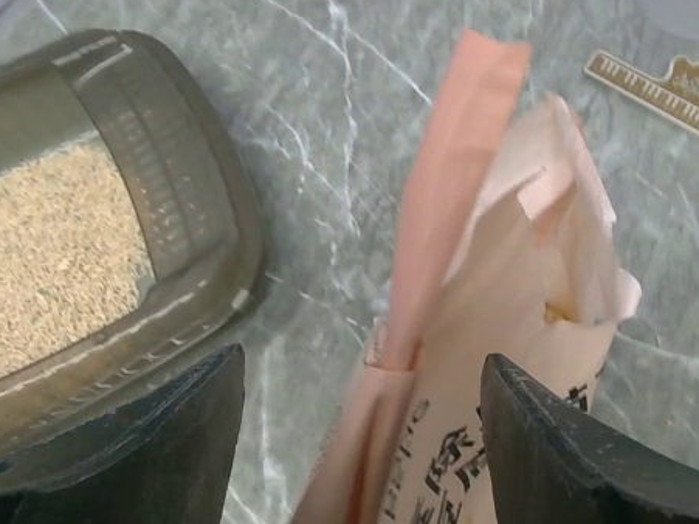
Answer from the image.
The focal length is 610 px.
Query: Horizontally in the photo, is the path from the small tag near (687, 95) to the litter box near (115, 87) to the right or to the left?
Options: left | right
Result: left
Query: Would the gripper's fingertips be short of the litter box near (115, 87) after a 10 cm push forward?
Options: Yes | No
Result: Yes
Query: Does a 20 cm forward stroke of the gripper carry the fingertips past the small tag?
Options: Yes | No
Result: No
